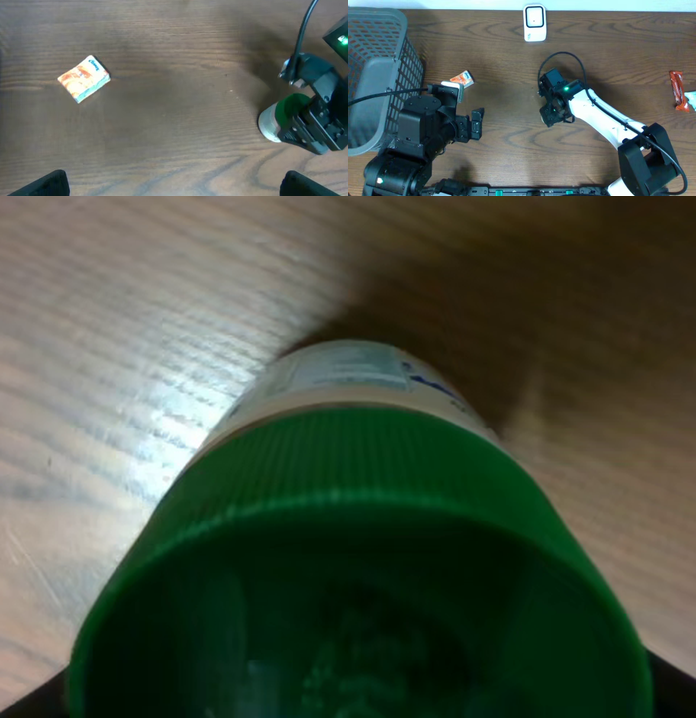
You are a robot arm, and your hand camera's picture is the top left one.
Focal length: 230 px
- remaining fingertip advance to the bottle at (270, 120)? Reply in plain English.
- The axial distance from the jaws to the bottle at (270, 120) is 26.8 centimeters.
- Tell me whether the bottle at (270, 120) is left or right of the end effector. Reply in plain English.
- To center on the bottle at (270, 120), the arm must translate right.
